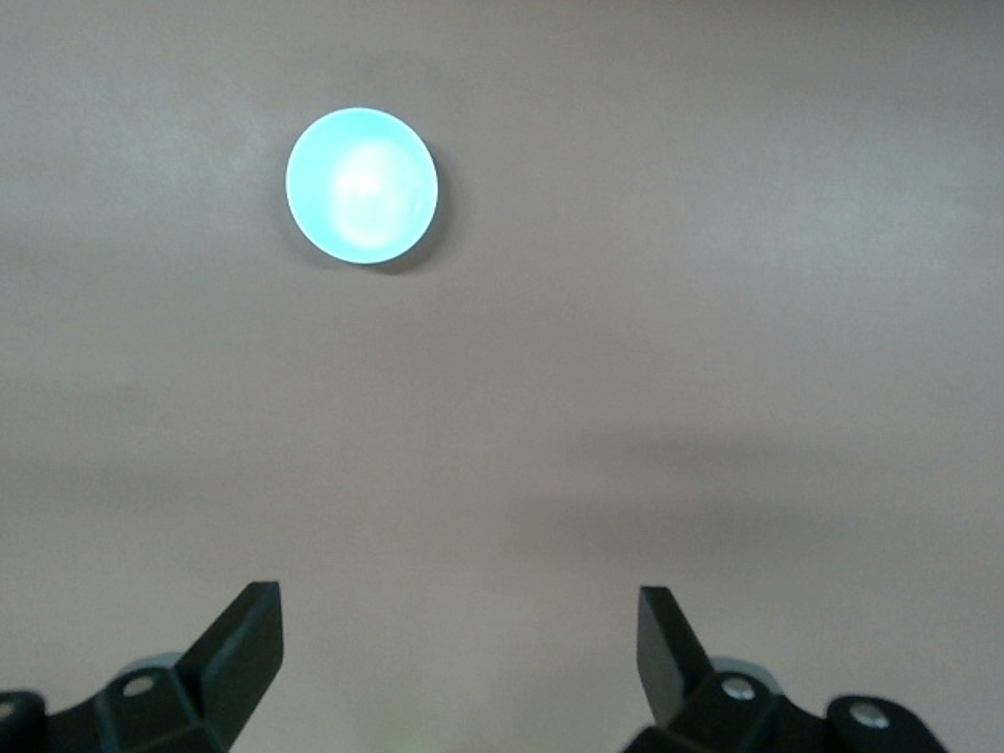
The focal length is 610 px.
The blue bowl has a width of 12.4 cm.
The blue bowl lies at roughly 51.8 cm from the camera.
